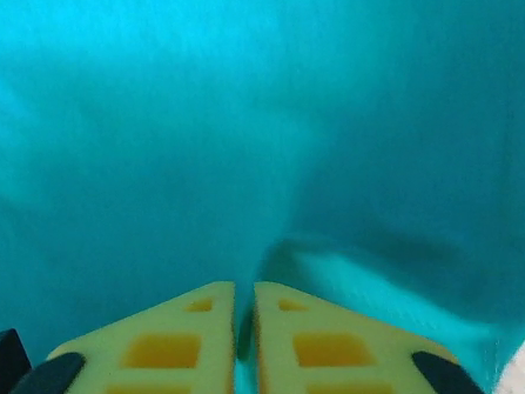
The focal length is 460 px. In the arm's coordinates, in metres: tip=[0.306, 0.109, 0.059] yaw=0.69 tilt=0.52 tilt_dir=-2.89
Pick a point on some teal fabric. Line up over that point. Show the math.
Teal fabric: at (161, 69)
Where the gripper would land: (321, 212)
Error right in the picture: about -0.054 m
Error up in the picture: about 0.040 m
Picture right, in the arm's axes = (cos(yaw), sin(yaw)) = (cos(0.69), sin(0.69)) = (0.771, 0.637)
Picture up, in the arm's axes = (-sin(yaw), cos(yaw)) = (-0.637, 0.771)
Move = error right * picture right + error up * picture up = -0.054 * (0.771, 0.637) + 0.040 * (-0.637, 0.771) = (-0.067, -0.004) m
Target = tip + move = (0.306, 0.109) + (-0.067, -0.004) = (0.239, 0.105) m
Distance to move = sqrt((-0.067)^2 + (-0.004)^2) = 0.067 m
Lined up already (within 0.02 m)? 0.067 >= 0.02, so no
